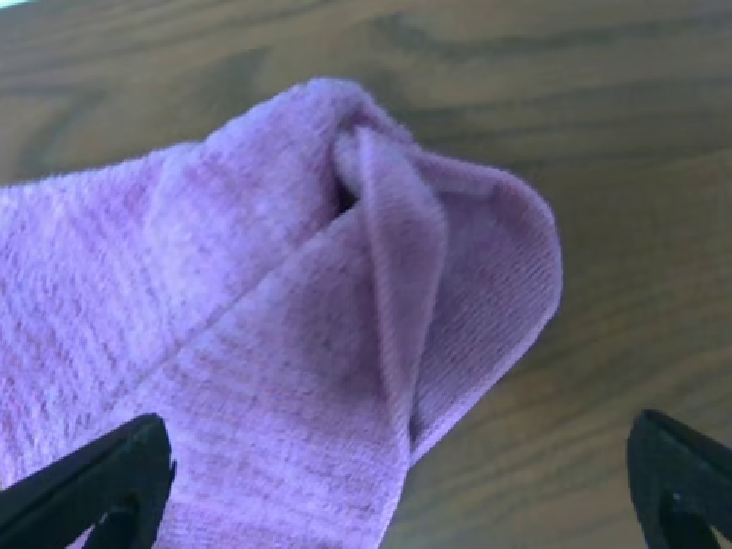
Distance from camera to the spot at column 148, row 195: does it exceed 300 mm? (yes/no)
No
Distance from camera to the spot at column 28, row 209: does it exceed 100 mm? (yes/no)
Yes
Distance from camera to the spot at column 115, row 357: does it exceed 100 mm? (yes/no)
Yes
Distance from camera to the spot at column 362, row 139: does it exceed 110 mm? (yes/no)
Yes
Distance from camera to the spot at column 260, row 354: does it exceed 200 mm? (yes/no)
No
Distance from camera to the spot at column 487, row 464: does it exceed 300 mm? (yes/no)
No
